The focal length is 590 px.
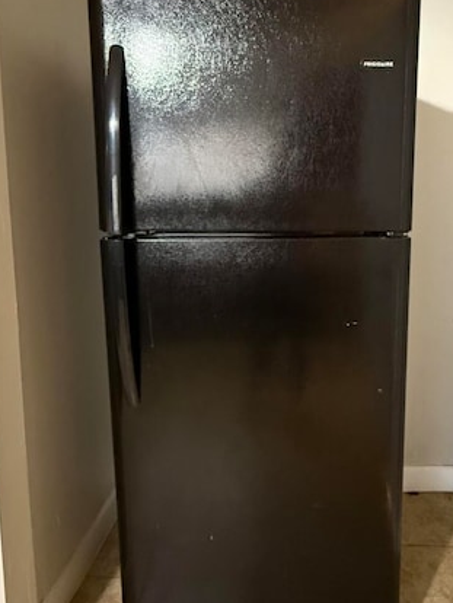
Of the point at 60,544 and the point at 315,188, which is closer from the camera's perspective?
the point at 315,188

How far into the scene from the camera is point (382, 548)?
4.69 feet

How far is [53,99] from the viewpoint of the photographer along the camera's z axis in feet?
5.26

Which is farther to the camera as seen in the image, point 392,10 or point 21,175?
point 21,175

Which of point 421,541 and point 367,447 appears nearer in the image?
point 367,447

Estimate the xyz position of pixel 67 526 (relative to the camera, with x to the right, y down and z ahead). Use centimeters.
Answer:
(-44, 64, 175)

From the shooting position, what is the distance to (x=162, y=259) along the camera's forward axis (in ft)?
4.42

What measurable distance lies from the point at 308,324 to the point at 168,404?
384 millimetres

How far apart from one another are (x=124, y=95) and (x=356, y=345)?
76 cm

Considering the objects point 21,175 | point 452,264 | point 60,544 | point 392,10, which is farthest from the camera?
point 452,264

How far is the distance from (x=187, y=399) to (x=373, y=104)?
800 millimetres

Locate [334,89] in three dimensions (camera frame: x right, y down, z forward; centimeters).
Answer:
(24, -46, 124)

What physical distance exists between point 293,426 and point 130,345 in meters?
0.43

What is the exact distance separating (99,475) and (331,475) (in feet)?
2.99

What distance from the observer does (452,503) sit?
2.12 m

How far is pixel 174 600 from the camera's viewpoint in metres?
1.53

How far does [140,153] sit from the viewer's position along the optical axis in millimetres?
1314

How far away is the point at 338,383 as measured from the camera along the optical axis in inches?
53.9

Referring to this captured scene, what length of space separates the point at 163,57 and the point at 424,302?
1.31 metres

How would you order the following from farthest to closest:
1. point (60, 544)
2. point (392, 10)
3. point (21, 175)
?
point (60, 544) > point (21, 175) > point (392, 10)

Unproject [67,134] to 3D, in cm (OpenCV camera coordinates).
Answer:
(-45, -48, 170)

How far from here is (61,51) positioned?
1.65 m

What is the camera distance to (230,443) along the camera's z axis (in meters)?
1.42
